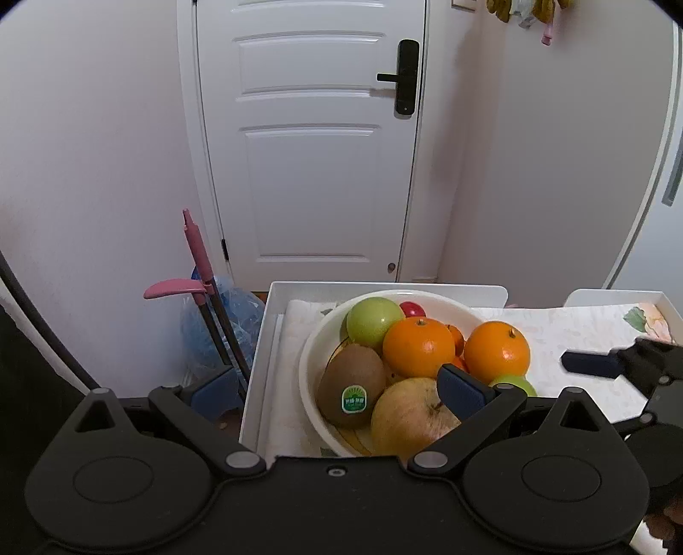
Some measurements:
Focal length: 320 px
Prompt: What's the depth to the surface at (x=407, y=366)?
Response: 22.8 cm

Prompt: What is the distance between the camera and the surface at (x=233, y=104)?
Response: 90.9 cm

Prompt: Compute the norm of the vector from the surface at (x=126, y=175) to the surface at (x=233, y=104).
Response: 47.6 cm

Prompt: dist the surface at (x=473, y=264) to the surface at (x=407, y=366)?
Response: 93.3 cm

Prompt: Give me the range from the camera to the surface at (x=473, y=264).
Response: 104.3 cm

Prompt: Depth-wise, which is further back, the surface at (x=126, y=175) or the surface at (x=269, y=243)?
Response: The surface at (x=269, y=243)

